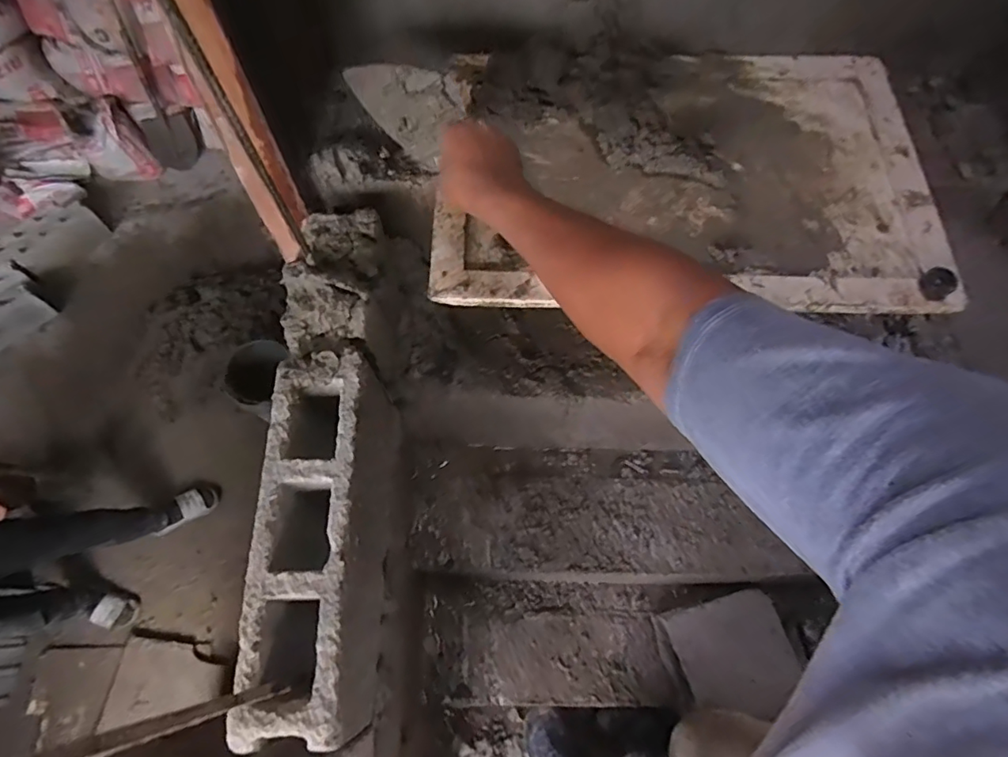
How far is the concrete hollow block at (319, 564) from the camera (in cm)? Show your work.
Opposite edges: (350, 347), (296, 738)
Real span ≈ 47.2 cm
Span in pixels = √((350 − 296)² + (738 − 347)²) = 395 px
Focal length ≈ 550 px
Distance = focal length × real span / span in pixels = 550 × 47.2 / 395 = 65.7 cm
